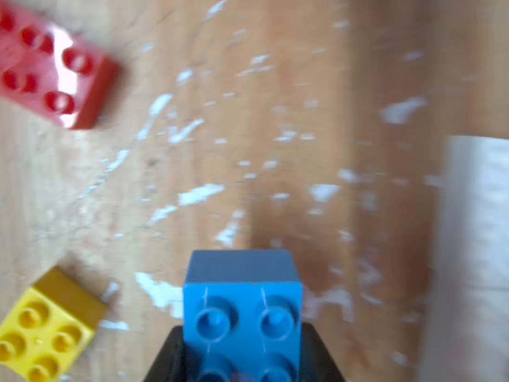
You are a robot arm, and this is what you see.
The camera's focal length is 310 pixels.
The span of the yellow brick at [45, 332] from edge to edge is 33 mm.
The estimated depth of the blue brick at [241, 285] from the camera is 85 mm.
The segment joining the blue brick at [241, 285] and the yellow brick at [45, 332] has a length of 104 mm.
